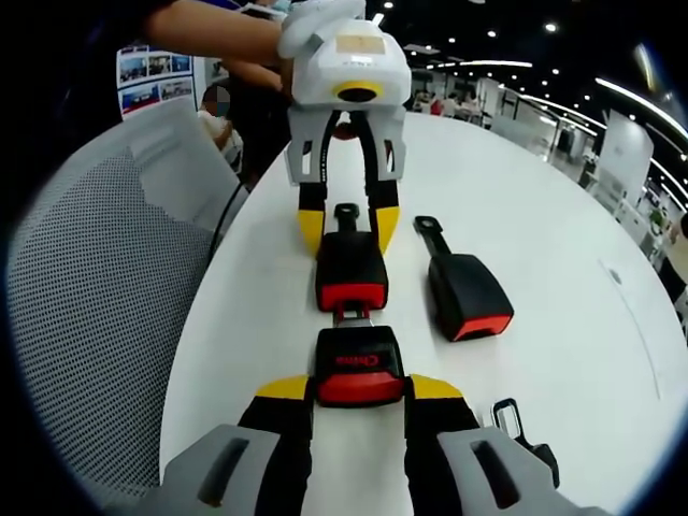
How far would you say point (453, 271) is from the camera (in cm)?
16.1

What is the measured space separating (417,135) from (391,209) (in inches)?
23.20

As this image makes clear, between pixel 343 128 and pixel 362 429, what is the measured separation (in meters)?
0.23

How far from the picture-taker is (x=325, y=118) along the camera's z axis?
0.482 ft

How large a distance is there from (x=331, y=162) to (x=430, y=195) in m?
0.20

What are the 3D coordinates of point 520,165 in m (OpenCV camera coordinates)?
(0.561, -0.336, 0.547)

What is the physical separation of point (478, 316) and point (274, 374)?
13.9 cm

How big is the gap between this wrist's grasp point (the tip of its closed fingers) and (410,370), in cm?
3.7

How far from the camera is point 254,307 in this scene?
0.17 metres

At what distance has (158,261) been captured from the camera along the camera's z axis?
0.16 meters

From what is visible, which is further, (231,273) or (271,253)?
(271,253)

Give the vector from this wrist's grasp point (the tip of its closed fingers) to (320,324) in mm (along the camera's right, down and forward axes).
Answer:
(-26, -20, 36)

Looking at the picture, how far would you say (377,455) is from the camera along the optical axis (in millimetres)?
97

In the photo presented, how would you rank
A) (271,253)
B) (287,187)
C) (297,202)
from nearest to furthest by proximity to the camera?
1. (271,253)
2. (297,202)
3. (287,187)

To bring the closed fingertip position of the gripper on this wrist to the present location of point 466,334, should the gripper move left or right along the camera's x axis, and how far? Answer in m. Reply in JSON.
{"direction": "right", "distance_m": 0.075}

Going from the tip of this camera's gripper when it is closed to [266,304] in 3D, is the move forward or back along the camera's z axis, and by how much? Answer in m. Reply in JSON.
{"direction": "forward", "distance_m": 0.047}

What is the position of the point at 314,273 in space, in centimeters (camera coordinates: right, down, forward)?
(-3.3, 0.6, 19.8)

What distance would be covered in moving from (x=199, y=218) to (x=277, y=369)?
20.7 cm

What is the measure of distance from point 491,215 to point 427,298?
20.0 cm

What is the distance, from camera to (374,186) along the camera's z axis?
184 millimetres

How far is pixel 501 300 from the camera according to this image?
13.7cm

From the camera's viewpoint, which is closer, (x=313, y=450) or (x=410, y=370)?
(x=313, y=450)

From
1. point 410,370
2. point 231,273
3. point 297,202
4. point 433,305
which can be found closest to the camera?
point 410,370

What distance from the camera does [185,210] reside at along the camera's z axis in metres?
0.21

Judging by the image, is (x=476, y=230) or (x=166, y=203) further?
(x=476, y=230)

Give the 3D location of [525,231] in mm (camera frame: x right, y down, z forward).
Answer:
(250, -50, 257)

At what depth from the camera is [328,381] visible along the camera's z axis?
0.10 meters
